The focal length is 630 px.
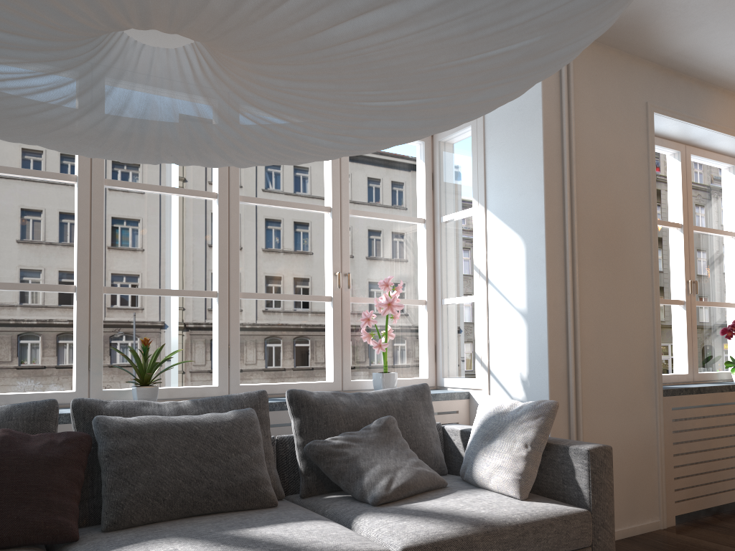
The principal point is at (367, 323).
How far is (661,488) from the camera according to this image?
372cm

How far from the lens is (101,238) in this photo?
308cm

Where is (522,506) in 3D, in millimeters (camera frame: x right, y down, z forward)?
(620, 736, 2543)

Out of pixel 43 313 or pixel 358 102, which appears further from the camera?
pixel 43 313

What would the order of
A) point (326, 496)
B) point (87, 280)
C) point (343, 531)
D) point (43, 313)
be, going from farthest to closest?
point (43, 313) → point (87, 280) → point (326, 496) → point (343, 531)

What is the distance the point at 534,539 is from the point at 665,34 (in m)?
2.84

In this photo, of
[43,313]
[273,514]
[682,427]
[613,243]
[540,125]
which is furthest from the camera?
[43,313]

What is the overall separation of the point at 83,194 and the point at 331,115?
2.40 m

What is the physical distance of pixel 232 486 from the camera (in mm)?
2447

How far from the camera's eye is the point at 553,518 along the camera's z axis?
2.48 metres

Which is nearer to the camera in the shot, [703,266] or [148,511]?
[148,511]

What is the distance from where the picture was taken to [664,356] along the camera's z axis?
151ft

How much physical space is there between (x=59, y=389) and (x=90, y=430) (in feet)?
182

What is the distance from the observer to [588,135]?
3543 mm

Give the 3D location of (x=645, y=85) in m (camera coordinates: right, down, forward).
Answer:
(1.68, -1.44, 3.84)

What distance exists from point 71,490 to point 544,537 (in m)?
1.73

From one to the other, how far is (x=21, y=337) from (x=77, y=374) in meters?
55.7

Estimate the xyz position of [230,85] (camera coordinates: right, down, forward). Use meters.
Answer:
(-0.22, -0.38, 1.01)

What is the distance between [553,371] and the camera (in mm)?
3316

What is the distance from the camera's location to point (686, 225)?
4.39 meters

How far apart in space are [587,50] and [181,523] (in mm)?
3223

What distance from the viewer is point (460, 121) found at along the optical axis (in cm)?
123

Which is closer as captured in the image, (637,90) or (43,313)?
(637,90)
